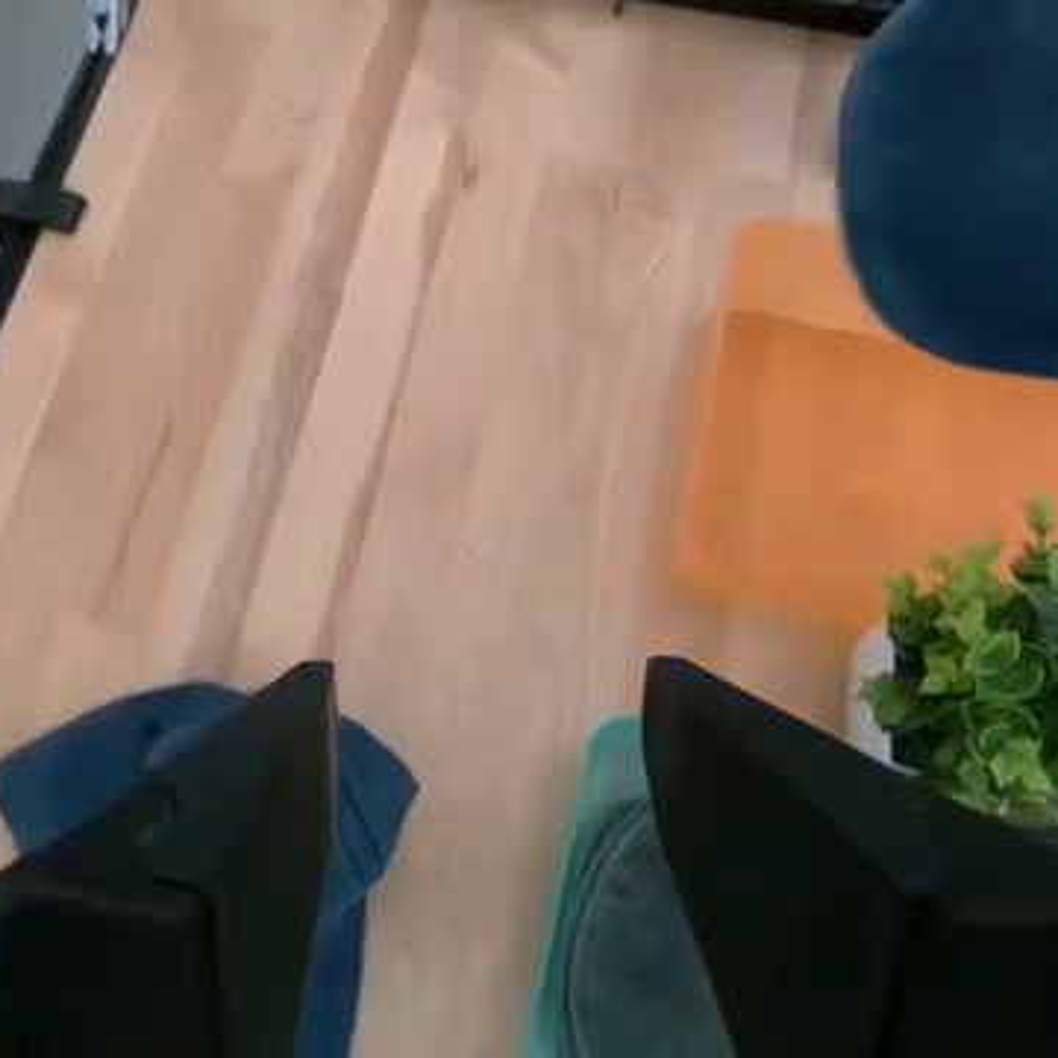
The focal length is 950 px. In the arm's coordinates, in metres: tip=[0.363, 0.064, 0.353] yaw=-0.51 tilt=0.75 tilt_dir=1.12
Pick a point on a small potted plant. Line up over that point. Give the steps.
Small potted plant: pixel (1018, 686)
Going straight down, the gripper lands at: (458, 866)
Gap right in the image: about 0.193 m
Gap up in the image: about 0.051 m
Image right, in the arm's axes = (cos(yaw), sin(yaw)) = (cos(-0.51), sin(-0.51)) = (0.873, -0.488)
Image up, in the arm's axes = (-sin(yaw), cos(yaw)) = (0.488, 0.873)
Move = gap right * image right + gap up * image up = 0.193 * (0.873, -0.488) + 0.051 * (0.488, 0.873) = (0.193, -0.050) m
Goal = tip + move = (0.363, 0.064) + (0.193, -0.050) = (0.556, 0.014) m
Distance to move = sqrt(0.193^2 + (-0.050)^2) = 0.199 m
Already lined up (within 0.02 m)? 0.199 >= 0.02, so no
